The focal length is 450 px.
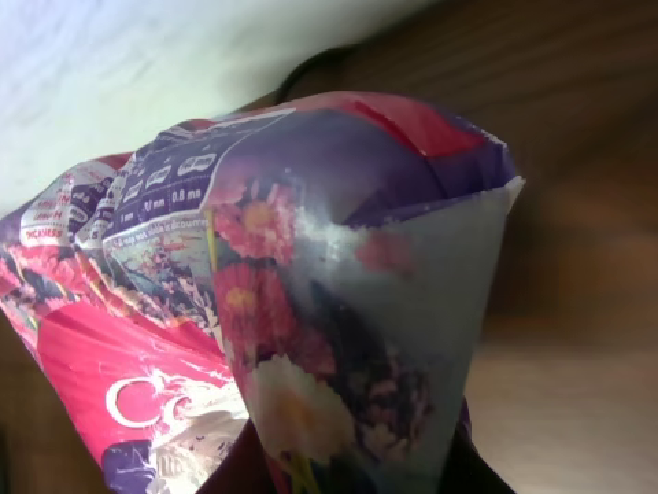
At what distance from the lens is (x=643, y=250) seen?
0.513 ft

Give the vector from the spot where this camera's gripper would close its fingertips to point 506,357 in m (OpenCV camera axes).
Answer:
(0.072, 0.011, 0.086)

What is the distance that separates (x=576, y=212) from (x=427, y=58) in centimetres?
9.7

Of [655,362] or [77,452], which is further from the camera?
[77,452]

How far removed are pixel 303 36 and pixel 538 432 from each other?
204mm

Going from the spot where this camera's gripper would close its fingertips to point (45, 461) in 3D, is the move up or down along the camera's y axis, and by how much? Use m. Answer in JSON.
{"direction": "down", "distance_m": 0.152}

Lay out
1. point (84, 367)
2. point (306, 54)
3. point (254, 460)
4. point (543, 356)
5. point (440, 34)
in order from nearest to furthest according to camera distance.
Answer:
1. point (254, 460)
2. point (84, 367)
3. point (543, 356)
4. point (440, 34)
5. point (306, 54)

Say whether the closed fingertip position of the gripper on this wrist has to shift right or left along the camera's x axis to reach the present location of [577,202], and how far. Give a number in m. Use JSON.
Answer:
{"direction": "right", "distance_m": 0.095}

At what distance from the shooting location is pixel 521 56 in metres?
0.182

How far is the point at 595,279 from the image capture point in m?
0.165

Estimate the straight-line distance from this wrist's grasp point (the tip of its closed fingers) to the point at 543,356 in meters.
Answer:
0.115

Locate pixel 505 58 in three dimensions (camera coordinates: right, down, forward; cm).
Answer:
(7.5, -8.0, 18.6)

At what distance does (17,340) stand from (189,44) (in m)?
0.372

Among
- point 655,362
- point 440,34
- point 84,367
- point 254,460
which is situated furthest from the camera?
point 440,34

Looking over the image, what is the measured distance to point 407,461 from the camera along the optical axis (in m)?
0.057

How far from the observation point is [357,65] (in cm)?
22.8

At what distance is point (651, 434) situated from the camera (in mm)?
153

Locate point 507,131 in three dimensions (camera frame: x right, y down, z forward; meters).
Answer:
(0.075, -0.049, 0.184)

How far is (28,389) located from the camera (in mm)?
412

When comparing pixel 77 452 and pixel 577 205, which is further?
pixel 77 452

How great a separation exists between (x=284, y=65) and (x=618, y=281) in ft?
0.606

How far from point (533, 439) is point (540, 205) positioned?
0.306 feet

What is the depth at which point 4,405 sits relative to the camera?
0.439 metres

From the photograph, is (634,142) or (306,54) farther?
(306,54)

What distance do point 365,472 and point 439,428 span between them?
0.038 feet

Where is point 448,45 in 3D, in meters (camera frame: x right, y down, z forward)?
(0.055, -0.091, 0.200)

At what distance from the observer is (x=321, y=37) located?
21.8 cm
